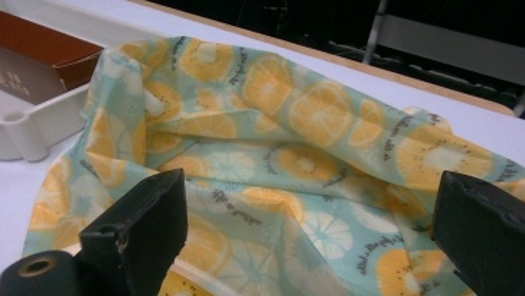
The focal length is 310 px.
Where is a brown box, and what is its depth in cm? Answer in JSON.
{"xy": [35, 61], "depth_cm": 24.4}
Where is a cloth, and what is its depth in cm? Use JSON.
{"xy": [310, 266], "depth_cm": 13.7}
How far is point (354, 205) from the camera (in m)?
0.238
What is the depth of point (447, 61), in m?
1.590
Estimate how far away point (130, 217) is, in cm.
6.7
